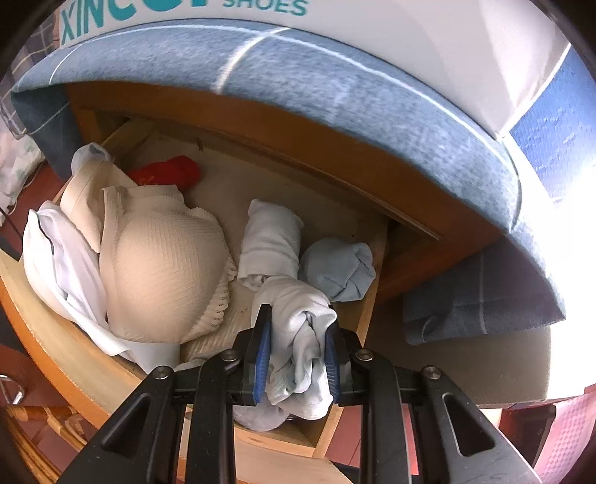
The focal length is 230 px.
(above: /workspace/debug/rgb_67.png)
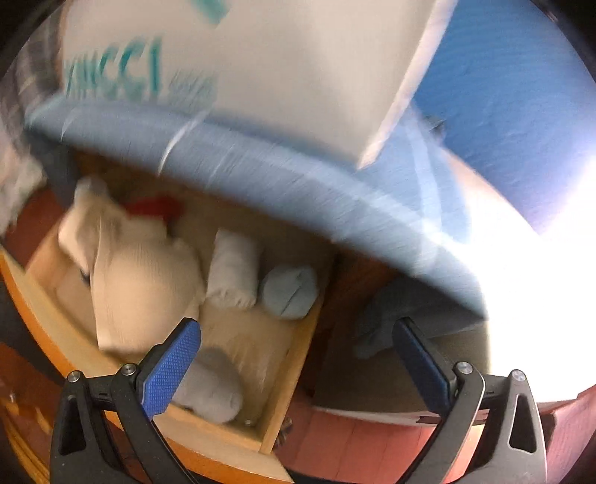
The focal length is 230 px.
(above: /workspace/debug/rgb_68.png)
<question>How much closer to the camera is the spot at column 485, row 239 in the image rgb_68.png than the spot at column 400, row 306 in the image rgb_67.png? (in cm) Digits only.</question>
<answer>6.5</answer>
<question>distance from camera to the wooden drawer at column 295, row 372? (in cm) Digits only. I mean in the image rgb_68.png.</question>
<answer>18.4</answer>
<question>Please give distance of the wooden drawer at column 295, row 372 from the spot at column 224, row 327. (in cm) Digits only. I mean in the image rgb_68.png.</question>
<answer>11.1</answer>
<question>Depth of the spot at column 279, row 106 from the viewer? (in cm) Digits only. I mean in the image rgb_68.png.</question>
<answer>8.7</answer>
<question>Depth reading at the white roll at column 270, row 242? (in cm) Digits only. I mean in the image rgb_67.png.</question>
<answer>21.2</answer>
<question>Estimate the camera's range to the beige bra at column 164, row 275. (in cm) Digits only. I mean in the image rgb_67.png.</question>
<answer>15.9</answer>
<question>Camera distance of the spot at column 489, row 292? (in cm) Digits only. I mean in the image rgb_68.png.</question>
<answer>9.4</answer>
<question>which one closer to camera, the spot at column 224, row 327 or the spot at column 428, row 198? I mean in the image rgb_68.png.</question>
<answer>spot at column 428, row 198</answer>
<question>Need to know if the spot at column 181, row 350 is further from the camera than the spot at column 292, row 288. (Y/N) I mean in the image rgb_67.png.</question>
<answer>Y.</answer>
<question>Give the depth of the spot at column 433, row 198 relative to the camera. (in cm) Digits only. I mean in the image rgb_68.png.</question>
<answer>10.7</answer>
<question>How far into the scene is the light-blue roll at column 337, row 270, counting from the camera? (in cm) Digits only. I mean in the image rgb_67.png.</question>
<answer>18.2</answer>
